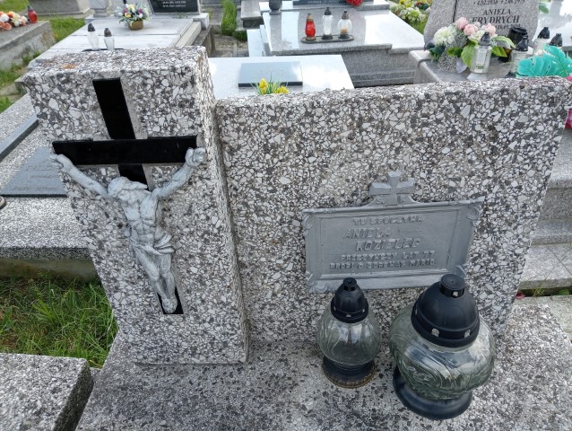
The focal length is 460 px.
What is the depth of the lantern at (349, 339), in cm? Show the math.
Endpoints: (342, 280), (360, 386)
Real size: about 23.6 cm
Apparent size = sqrt((360 - 342)^2 + (386 - 280)^2) = 108 px
Distance from the camera = focal length * real size / apparent size = 460 * 23.6 / 108 = 100.5 cm
